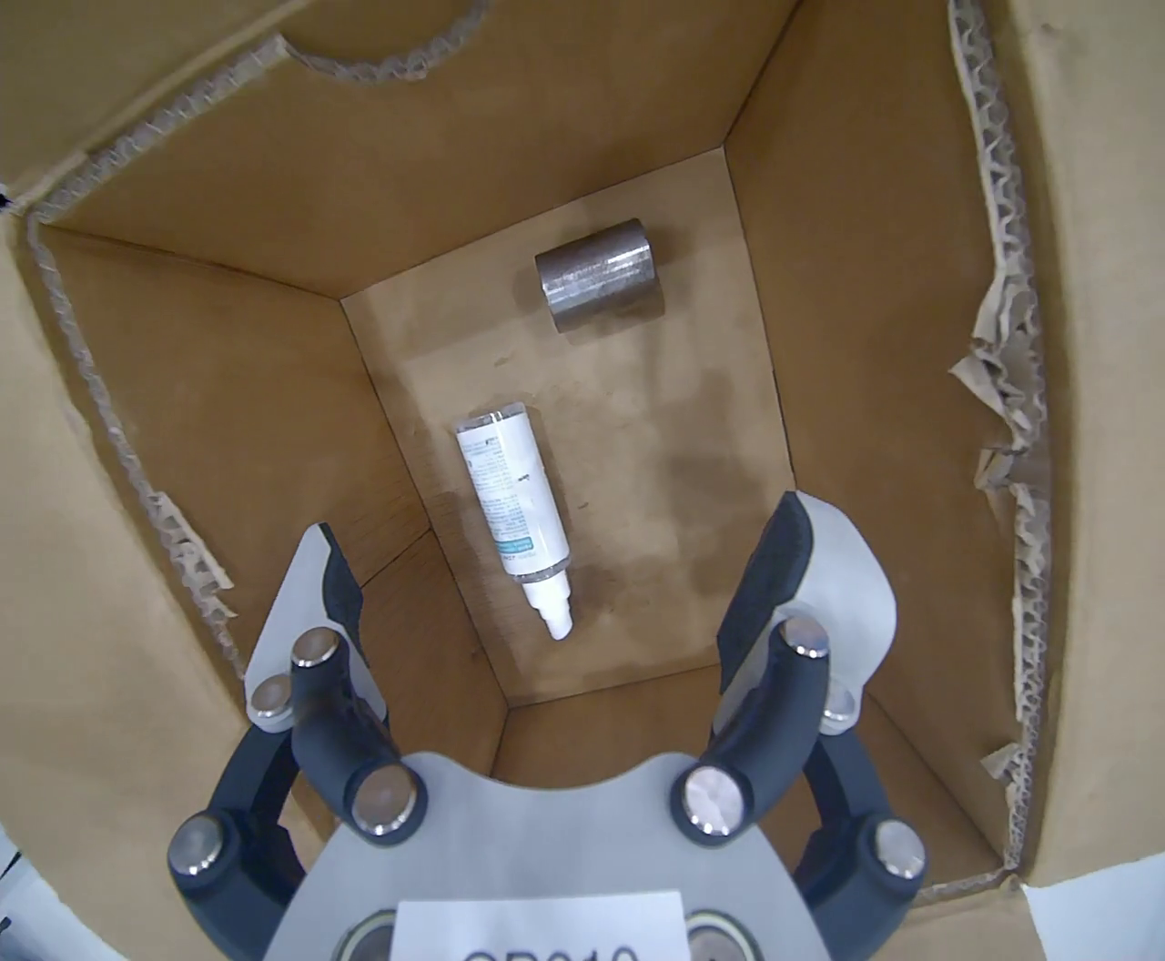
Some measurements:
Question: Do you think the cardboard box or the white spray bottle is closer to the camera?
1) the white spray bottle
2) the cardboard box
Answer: 2)

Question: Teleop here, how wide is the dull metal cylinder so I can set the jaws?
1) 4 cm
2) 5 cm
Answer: 1)

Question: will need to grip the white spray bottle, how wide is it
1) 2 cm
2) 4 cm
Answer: 2)

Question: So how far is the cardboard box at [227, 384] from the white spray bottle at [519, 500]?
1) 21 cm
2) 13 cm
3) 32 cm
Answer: 2)

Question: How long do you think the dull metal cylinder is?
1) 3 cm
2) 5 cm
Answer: 2)

